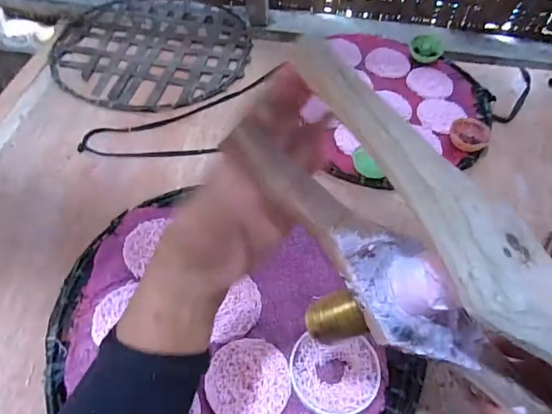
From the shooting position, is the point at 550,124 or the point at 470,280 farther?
the point at 550,124

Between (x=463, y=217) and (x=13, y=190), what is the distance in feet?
1.855

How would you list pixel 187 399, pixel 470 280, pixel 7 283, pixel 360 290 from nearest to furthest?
1. pixel 470 280
2. pixel 360 290
3. pixel 187 399
4. pixel 7 283

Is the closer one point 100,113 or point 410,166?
point 410,166

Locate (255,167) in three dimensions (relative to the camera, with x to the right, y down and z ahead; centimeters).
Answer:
(-1.1, -2.1, 22.9)

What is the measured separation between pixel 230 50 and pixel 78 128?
0.988 ft

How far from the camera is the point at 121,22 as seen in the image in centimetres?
79.2

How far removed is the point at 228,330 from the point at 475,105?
0.550m

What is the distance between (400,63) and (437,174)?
0.624m

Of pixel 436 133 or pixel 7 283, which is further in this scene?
pixel 436 133

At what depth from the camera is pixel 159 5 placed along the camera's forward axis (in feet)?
2.712

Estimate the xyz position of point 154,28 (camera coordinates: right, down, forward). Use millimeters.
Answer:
(-231, -341, 799)

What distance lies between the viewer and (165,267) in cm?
26.9

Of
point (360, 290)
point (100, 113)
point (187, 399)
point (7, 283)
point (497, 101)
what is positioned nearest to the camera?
point (360, 290)

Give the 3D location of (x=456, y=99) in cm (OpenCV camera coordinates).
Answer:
(30.8, -18.3, 71.2)

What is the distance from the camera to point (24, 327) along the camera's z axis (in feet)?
1.533

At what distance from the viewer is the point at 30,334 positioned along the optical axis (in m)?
0.464

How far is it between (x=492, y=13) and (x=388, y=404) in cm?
79.1

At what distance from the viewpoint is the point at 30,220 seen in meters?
0.539

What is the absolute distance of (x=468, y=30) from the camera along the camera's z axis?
869 millimetres

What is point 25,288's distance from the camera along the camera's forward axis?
492mm

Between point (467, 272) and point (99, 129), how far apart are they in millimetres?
591

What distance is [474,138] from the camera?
64.7 cm
